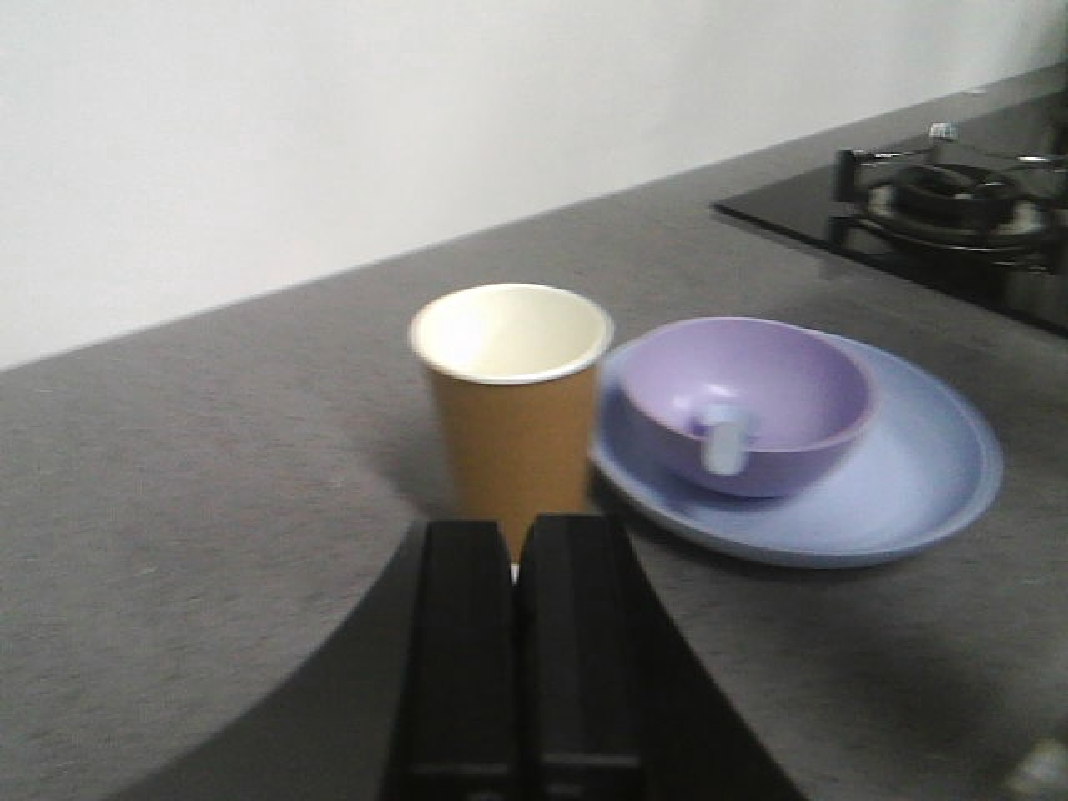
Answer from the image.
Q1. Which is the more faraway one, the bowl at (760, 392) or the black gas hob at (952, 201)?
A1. black gas hob

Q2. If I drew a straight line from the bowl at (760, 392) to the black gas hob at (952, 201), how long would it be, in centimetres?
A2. 31.6

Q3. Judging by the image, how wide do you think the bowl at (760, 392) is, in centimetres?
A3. 12.8

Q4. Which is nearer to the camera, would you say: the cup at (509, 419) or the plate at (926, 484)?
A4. cup

